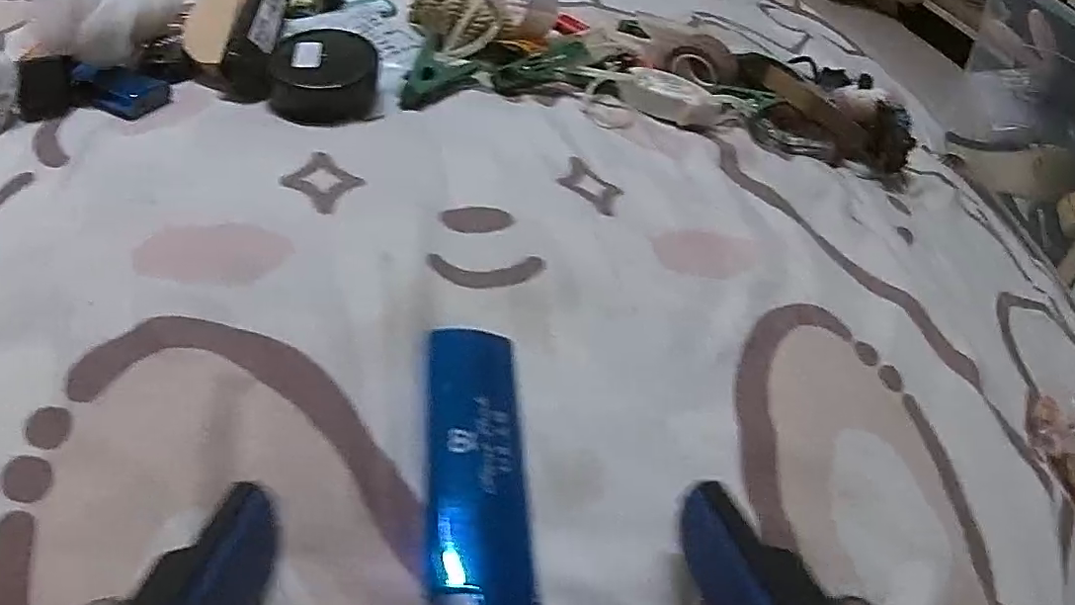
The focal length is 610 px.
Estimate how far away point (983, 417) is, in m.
0.176
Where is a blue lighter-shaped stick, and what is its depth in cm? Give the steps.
Location: (479, 495)
Edges: (425, 505), (528, 501)
Apparent size = √((528 − 425)² + (505 − 501)²) = 103 px
True size ≈ 2.1 cm
Distance = focal length × true size ÷ apparent size = 610 × 2.1 ÷ 103 = 12.4 cm
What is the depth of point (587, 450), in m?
0.141
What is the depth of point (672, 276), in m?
0.195
